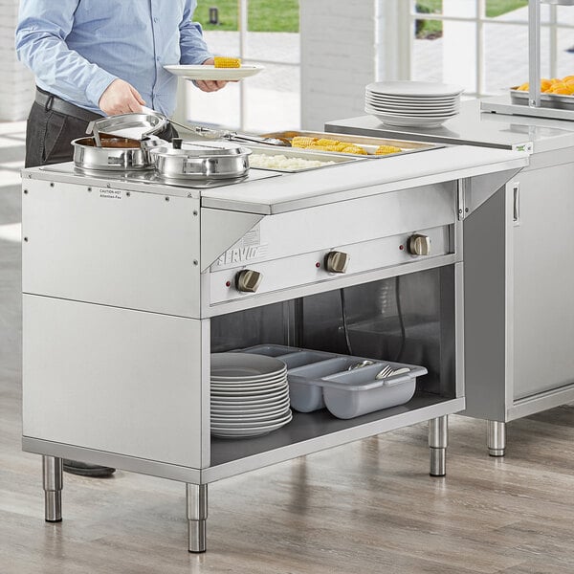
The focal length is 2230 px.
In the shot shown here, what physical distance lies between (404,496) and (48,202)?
1.37 meters

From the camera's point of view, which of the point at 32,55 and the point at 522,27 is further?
the point at 522,27

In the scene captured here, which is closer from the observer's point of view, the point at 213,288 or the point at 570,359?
the point at 213,288

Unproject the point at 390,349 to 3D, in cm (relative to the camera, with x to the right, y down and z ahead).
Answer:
(31, 18, 655)

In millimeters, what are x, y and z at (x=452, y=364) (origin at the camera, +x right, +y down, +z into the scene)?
(469, 218, 6292)

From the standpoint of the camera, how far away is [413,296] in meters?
6.42

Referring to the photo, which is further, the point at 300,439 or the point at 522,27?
the point at 522,27

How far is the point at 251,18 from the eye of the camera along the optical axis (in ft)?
47.8

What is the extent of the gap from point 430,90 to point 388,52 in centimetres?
543

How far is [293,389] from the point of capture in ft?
19.9

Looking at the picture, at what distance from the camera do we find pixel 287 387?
5852 millimetres

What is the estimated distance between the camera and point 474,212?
21.6ft

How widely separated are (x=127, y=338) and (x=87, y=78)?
92 cm

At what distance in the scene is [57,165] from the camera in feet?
18.2

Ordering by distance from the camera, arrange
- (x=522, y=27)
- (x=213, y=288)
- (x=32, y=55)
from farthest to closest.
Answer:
(x=522, y=27), (x=32, y=55), (x=213, y=288)

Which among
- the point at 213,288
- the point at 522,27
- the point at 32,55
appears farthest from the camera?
the point at 522,27

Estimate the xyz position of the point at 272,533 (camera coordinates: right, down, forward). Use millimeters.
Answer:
(-38, 626, 5656)

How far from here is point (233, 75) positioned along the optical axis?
19.6 ft

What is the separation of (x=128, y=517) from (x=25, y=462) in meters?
0.74

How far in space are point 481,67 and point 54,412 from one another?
691 cm

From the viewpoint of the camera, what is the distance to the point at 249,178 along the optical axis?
530 centimetres

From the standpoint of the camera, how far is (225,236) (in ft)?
16.3

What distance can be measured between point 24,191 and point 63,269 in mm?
226
